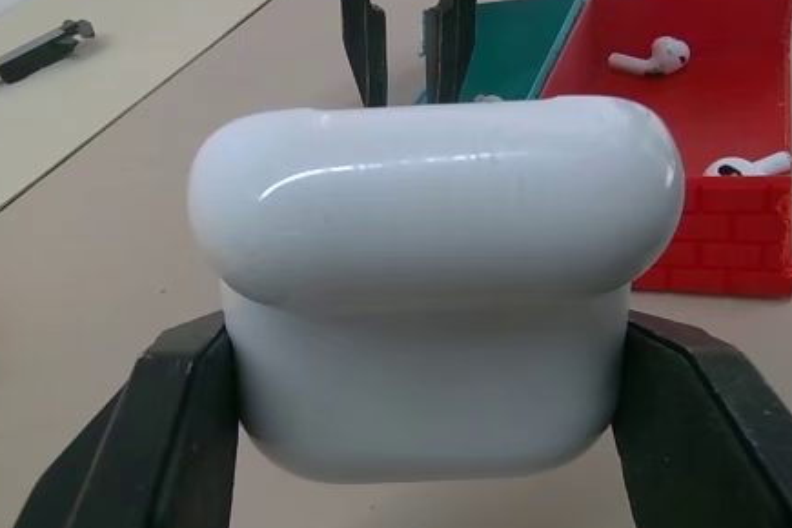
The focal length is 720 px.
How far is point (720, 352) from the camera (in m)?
0.077
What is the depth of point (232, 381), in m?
0.091
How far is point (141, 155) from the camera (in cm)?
35.0
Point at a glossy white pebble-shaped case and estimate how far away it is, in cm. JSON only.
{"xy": [428, 264], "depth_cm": 7.1}
